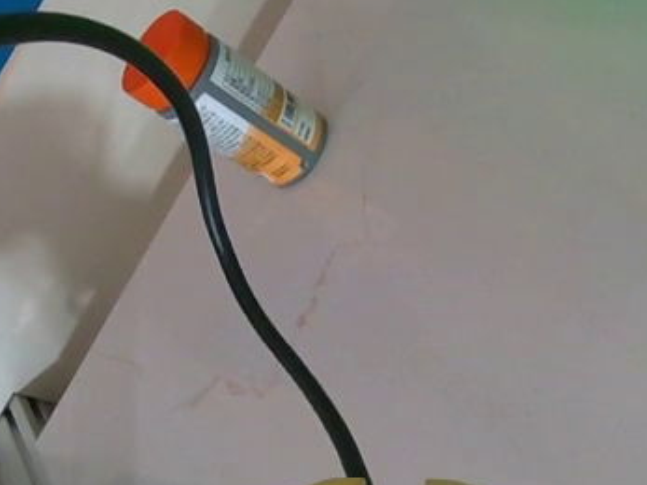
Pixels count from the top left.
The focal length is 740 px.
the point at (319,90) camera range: 46.8 cm.
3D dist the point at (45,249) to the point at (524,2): 40.5 cm.
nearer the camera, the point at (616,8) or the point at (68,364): The point at (616,8).
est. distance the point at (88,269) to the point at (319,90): 26.1 cm.
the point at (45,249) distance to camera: 58.4 cm.
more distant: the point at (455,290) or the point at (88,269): The point at (88,269).
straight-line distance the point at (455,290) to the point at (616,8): 14.5 cm.
